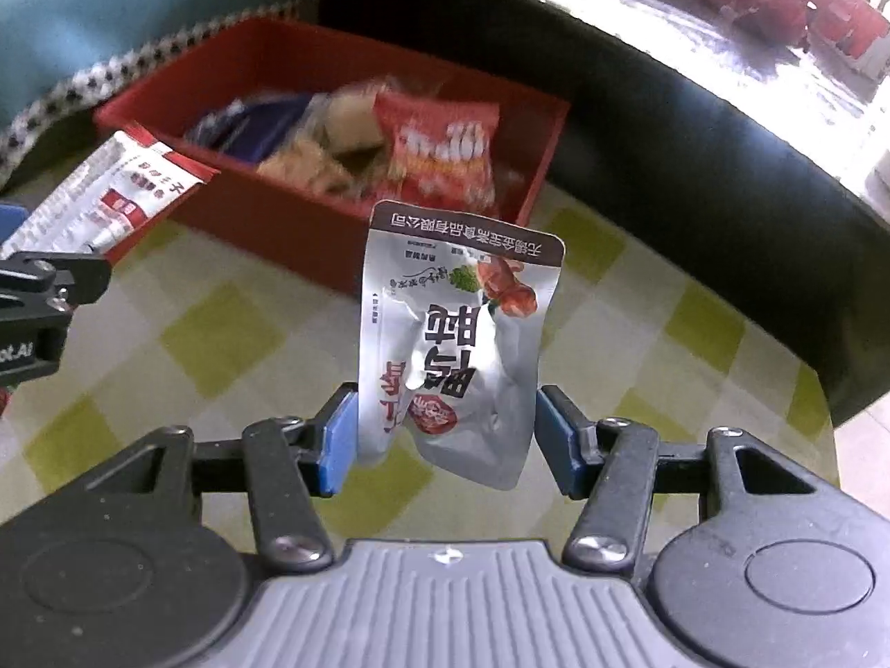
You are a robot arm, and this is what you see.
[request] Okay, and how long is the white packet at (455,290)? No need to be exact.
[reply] 63 mm
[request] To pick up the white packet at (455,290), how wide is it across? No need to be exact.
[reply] 44 mm
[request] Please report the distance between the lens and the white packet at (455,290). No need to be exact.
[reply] 128 mm
